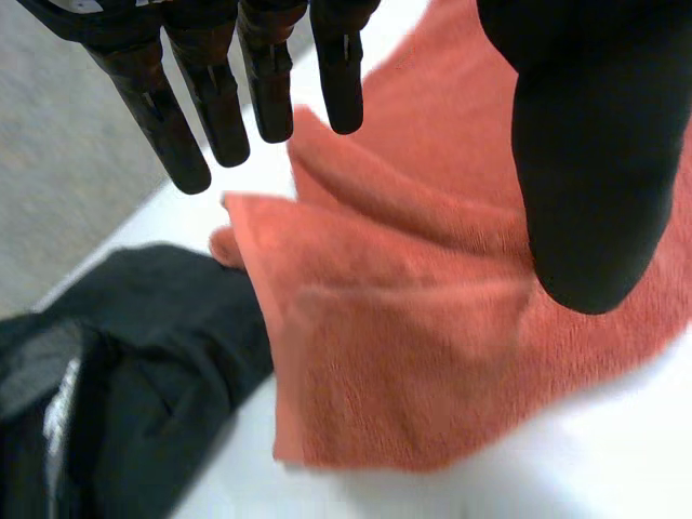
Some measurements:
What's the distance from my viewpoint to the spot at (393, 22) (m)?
Around 0.581 meters.
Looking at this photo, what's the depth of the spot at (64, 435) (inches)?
I'd say 9.7 inches.
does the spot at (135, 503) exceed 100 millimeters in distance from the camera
yep
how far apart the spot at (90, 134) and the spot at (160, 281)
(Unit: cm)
Looks like 29.1 centimeters.
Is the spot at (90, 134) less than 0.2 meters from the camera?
nope
